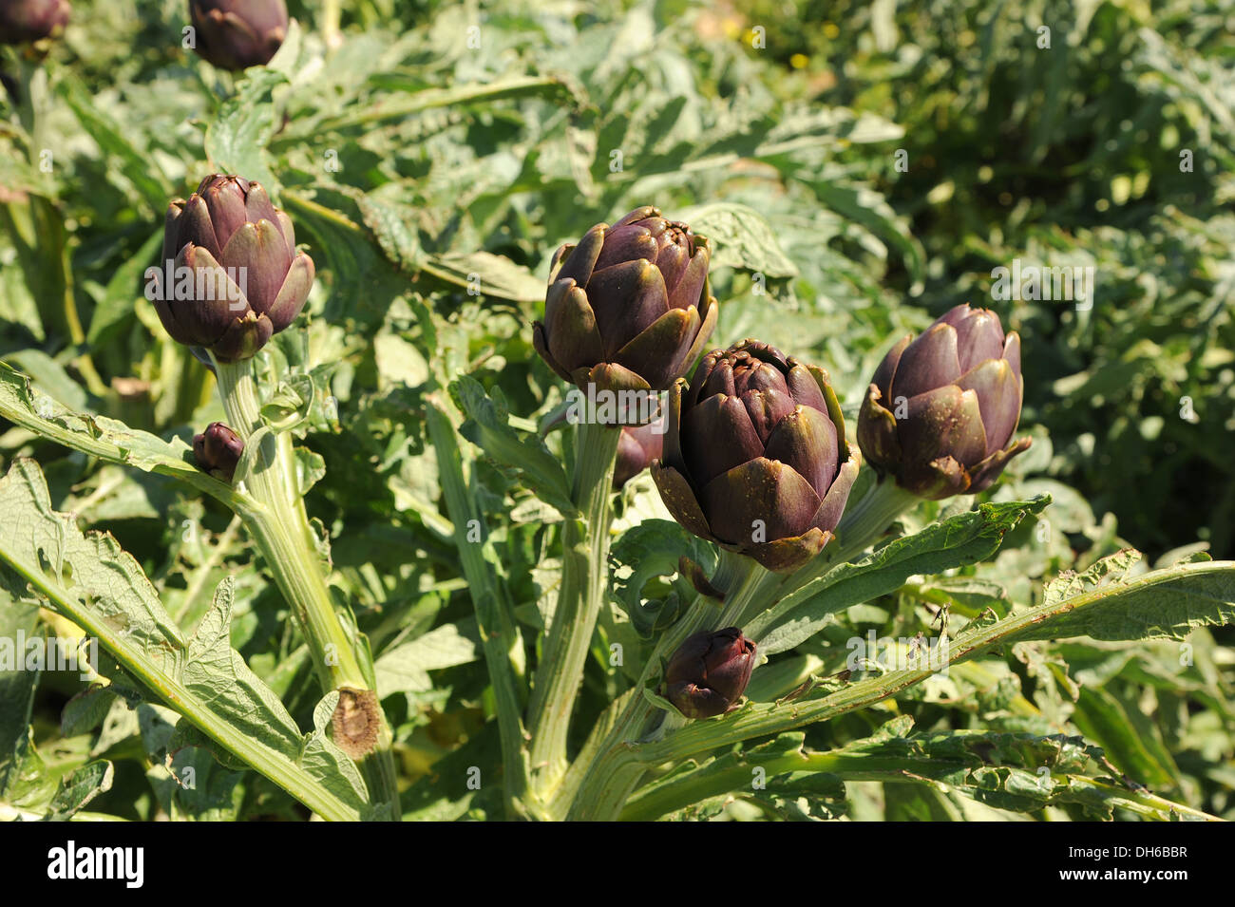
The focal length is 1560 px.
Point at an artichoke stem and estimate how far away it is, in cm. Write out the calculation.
Position in the image: (304, 570)
Endpoints: (222, 363), (396, 819)
Size in pixels = √((396 - 222)² + (819 - 363)²) = 488 px
Real size ≈ 22.5 cm
Distance from the camera = focal length · real size / size in pixels = 1560 · 22.5 / 488 = 71.9 cm
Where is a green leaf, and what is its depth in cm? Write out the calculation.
Position in the image: (888, 570)
Endpoints: (752, 637), (1046, 496)
Size in pixels = √((1046 - 752)² + (637 - 496)²) = 326 px
Real size ≈ 14.1 cm
Distance from the camera = focal length · real size / size in pixels = 1560 · 14.1 / 326 = 67.5 cm
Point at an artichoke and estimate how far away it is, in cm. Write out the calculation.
Position in the image: (756, 454)
Endpoints: (729, 349), (788, 568)
Size in pixels = √((788 - 729)² + (568 - 349)²) = 227 px
Real size ≈ 9.1 cm
Distance from the camera = focal length · real size / size in pixels = 1560 · 9.1 / 227 = 62.5 cm
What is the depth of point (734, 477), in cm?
61.8
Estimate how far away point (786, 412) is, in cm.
61.6
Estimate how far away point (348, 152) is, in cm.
105.0
